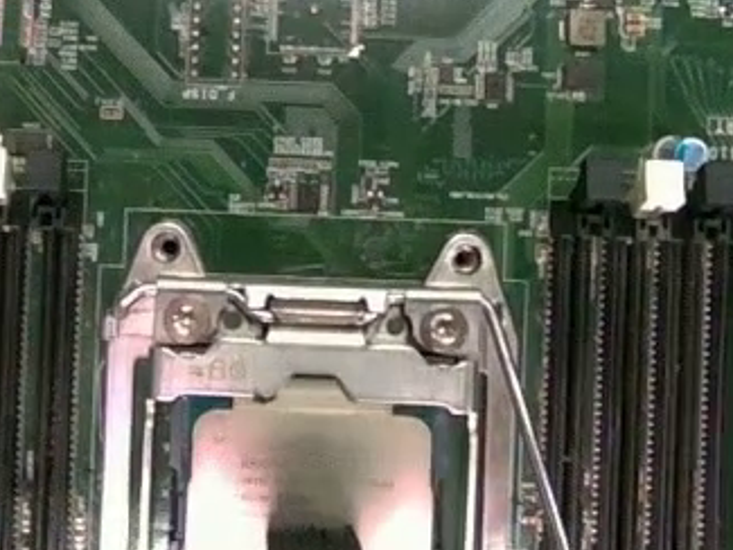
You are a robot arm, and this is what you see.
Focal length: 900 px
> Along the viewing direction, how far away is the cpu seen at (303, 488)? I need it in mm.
Its depth is about 163 mm.
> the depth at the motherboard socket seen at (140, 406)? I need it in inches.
The depth is 6.4 in.
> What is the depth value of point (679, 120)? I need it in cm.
Looks like 17.4 cm.
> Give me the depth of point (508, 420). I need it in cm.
That's 17.1 cm.
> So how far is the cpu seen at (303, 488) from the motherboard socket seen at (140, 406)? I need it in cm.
Somewhere around 3.2 cm.
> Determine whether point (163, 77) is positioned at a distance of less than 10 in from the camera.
Yes
